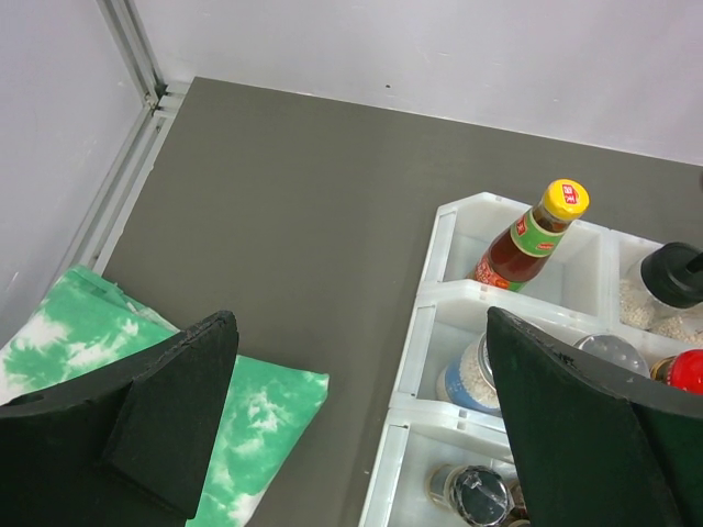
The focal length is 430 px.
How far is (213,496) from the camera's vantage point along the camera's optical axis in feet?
1.162

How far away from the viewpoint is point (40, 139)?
1.482 feet

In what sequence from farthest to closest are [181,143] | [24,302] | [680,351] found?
[181,143] > [24,302] > [680,351]

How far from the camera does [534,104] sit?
581mm

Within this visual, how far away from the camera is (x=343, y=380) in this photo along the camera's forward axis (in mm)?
441

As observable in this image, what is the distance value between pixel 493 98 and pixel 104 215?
529 millimetres

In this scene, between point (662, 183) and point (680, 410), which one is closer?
point (680, 410)

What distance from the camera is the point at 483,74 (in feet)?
1.811

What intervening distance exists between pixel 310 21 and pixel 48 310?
0.431 metres

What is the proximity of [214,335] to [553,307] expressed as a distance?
14.47 inches

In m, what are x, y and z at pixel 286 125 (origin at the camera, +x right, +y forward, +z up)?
(-0.098, 0.590, 0.191)

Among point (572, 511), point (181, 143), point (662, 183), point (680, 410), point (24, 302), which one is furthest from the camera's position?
point (662, 183)

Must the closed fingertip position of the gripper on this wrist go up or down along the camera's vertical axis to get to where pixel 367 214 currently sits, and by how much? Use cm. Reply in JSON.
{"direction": "up", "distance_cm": 8.1}

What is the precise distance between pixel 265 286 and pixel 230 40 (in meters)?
0.336

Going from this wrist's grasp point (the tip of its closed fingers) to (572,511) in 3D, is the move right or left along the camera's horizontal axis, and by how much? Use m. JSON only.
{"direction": "right", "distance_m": 0.044}

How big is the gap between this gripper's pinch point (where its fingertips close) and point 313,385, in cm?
25.2

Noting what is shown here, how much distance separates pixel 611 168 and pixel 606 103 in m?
0.094

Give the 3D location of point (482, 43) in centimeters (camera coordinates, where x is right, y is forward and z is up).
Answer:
(15.3, 51.7, 26.8)

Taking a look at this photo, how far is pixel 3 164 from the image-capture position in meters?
0.413

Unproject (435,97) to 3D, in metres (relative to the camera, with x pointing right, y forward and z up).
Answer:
(0.109, 0.592, 0.231)

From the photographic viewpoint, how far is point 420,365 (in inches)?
16.26

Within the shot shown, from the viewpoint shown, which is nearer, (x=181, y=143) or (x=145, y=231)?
(x=145, y=231)

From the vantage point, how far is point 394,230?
52.9cm

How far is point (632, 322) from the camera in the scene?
435mm

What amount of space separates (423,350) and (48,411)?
1.240ft

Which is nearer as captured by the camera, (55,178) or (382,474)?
(382,474)

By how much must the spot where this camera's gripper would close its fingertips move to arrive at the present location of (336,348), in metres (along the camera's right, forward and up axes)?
(-0.022, 0.306, -0.070)
